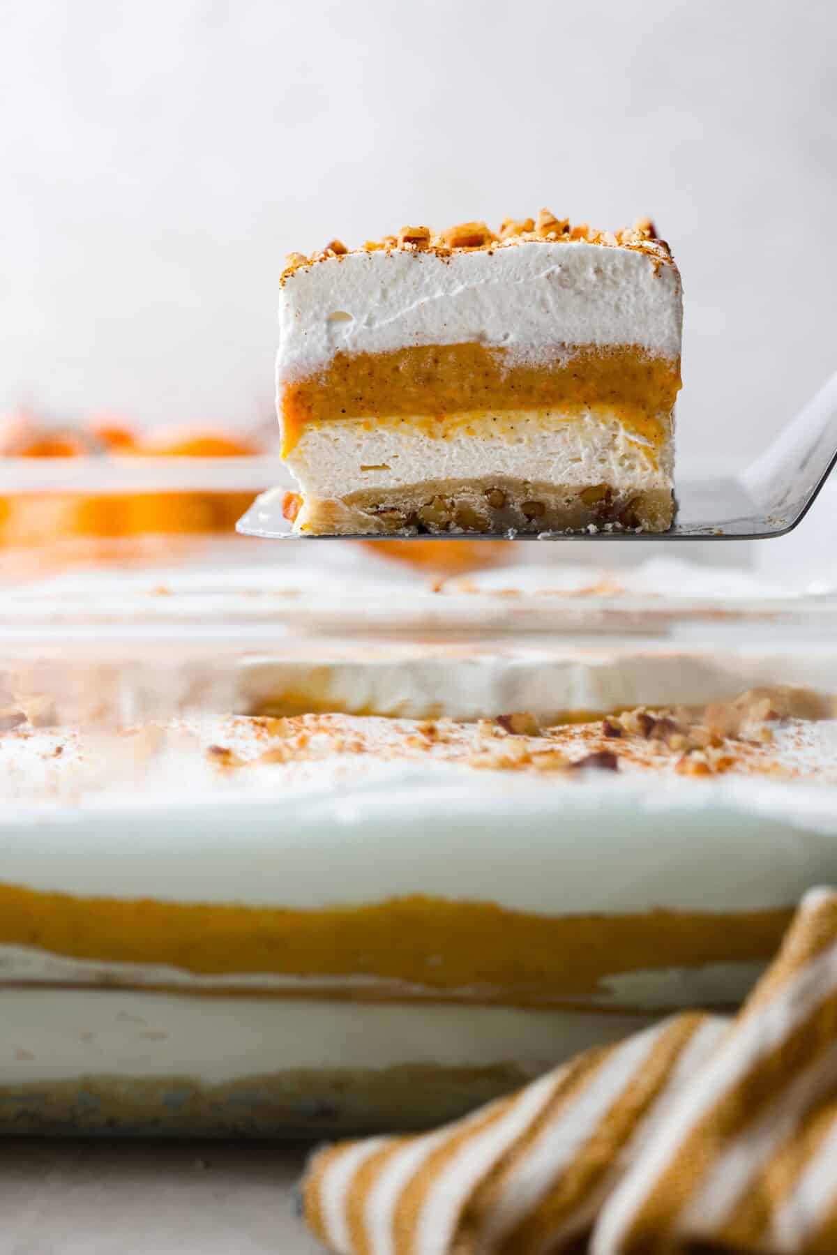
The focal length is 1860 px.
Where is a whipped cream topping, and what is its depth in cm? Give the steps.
Position in the image: (480, 301)
Opposite edges: (281, 312), (681, 294)
Size in pixels = sqrt((681 - 281)**2 + (312 - 294)**2) = 400 px
True size ~ 6.9 cm
Depth = focal length * true size / size in pixels = 1860 * 6.9 / 400 = 32.1 cm
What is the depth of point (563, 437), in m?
0.33
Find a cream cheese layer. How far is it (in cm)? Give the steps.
Position in the image: (487, 451)
Opposite edges: (287, 458), (672, 447)
Size in pixels = sqrt((672 - 287)**2 + (458 - 447)**2) = 385 px
True size ~ 6.8 cm
Depth = focal length * true size / size in pixels = 1860 * 6.8 / 385 = 32.9 cm
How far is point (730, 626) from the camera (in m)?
0.28
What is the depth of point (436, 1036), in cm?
26.4
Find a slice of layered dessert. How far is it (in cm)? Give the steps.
Position in the image: (480, 379)
Opposite edges: (277, 398), (676, 364)
Size in pixels = sqrt((676 - 277)**2 + (398 - 364)**2) = 400 px
True size ~ 7.1 cm
Depth = focal length * true size / size in pixels = 1860 * 7.1 / 400 = 33.0 cm
